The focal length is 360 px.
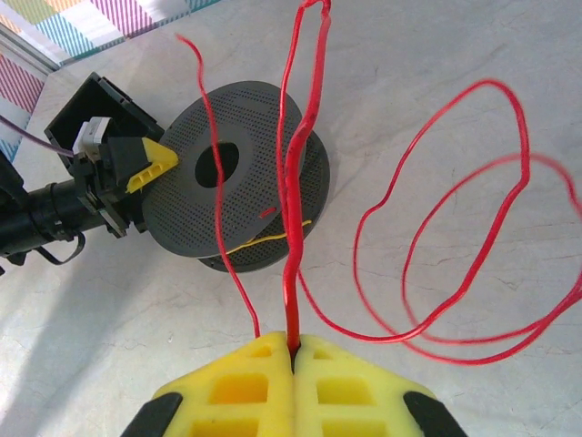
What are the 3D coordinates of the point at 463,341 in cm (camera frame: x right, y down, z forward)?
(13.5, 9.4, 27.2)

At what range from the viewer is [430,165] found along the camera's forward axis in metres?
0.33

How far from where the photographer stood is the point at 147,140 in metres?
0.37

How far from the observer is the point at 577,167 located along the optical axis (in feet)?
0.92

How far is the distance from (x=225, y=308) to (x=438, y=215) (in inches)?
9.06

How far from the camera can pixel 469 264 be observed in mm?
289

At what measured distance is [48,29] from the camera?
0.74 m

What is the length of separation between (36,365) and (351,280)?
444 mm

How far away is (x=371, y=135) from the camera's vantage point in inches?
14.72

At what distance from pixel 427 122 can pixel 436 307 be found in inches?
7.03

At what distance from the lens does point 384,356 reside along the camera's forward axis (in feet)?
0.96

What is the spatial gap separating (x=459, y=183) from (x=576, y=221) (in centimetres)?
8.8

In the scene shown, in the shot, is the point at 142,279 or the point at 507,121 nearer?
the point at 507,121

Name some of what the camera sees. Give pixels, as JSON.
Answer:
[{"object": "red strand", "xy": [291, 273]}]

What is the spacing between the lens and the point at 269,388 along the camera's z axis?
6.7cm

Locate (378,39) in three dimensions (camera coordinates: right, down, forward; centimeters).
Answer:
(10.8, -21.1, 41.6)

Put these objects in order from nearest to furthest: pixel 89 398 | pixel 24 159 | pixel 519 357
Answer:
pixel 519 357 < pixel 89 398 < pixel 24 159

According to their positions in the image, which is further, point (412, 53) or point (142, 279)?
point (142, 279)
